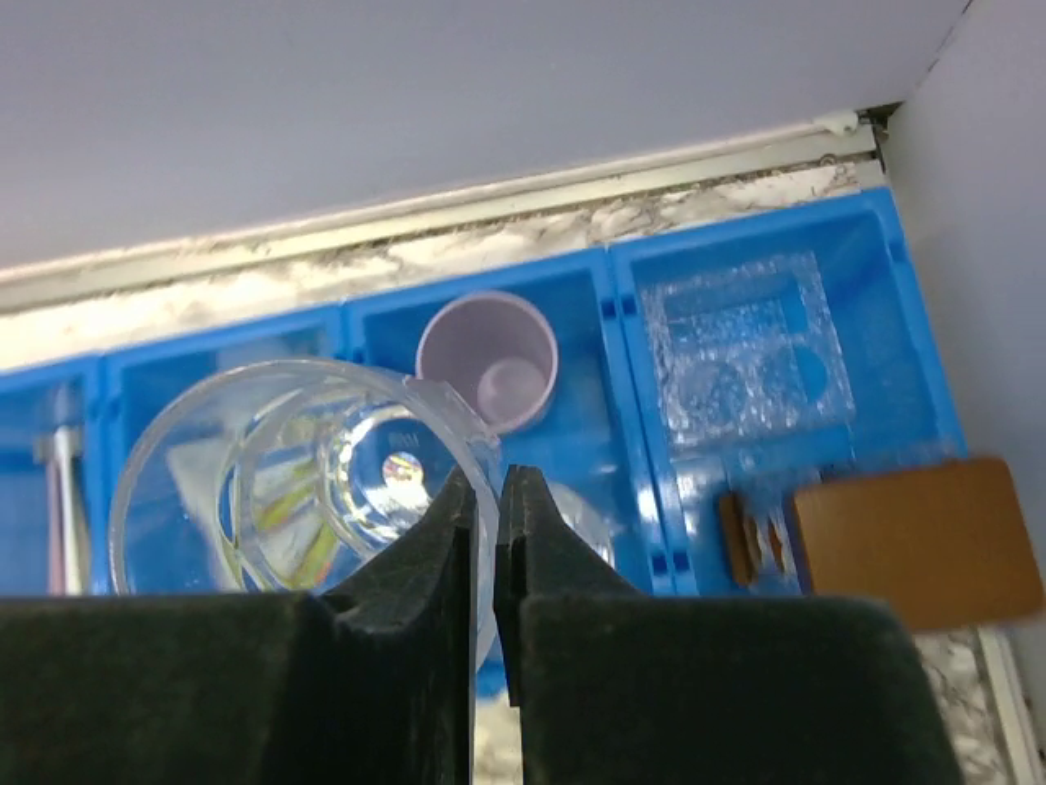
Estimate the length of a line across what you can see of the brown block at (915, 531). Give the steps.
True size ≈ 5.6 cm
Edge pixels: (905, 471), (931, 628)
Size in pixels = sqrt((931 - 905)^2 + (628 - 471)^2) = 159 px
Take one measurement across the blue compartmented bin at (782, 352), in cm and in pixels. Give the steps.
True size ≈ 14.9 cm
Edge pixels: (645, 431), (941, 368)
Size in pixels = sqrt((941 - 645)^2 + (431 - 368)^2) = 303 px
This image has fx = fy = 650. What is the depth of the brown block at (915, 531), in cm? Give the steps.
Depth = focal length * true size / size in pixels = 650 * 5.6 / 159 = 22.9 cm
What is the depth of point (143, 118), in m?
0.381
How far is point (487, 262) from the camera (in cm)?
48.0
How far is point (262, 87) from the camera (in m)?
0.369
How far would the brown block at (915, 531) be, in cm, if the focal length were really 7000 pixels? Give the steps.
Depth = focal length * true size / size in pixels = 7000 * 5.6 / 159 = 246.5 cm
